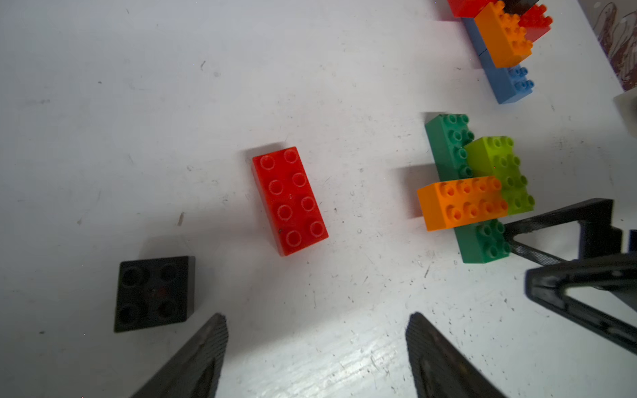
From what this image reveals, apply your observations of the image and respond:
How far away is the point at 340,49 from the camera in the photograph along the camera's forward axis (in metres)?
0.22

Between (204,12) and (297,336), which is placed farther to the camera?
(204,12)

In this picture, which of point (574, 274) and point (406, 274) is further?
point (406, 274)

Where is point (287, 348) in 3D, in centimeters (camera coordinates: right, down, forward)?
(-2.0, 8.9, 14.7)

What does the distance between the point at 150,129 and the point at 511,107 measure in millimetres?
377

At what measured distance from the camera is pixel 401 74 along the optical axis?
0.23 m

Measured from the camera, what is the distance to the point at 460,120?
0.692 ft

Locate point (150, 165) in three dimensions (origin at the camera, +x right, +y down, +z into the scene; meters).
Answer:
(-0.109, -0.020, 0.145)

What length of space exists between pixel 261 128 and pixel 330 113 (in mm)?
61

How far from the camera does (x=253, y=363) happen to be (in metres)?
0.14

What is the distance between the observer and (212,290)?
141 millimetres

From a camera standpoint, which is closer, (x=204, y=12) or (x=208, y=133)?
(x=208, y=133)

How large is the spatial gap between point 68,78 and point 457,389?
24.5 centimetres

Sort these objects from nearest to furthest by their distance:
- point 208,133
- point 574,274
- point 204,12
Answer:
point 574,274 < point 208,133 < point 204,12

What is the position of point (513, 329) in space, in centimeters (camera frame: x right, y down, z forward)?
(17.2, 10.8, 20.5)

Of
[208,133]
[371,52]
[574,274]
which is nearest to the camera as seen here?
[574,274]

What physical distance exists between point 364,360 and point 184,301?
123 mm

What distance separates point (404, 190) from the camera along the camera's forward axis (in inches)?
7.96

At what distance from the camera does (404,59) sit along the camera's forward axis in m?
0.24

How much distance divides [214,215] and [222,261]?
2.9 centimetres

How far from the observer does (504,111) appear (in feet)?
0.90

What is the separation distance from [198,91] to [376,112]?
150mm

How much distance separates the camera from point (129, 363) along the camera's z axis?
0.400ft
